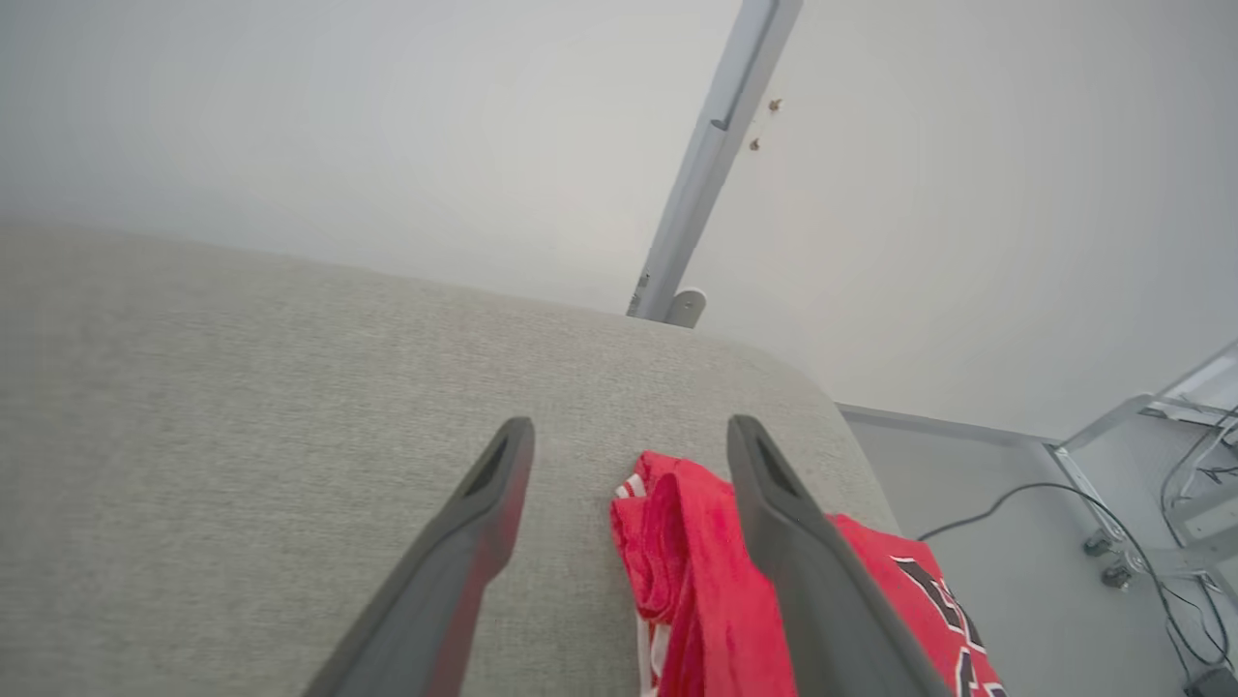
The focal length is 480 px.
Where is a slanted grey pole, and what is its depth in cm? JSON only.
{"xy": [711, 156], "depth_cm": 48.7}
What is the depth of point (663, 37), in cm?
38.4
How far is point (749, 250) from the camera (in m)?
0.586
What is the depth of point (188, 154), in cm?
37.3
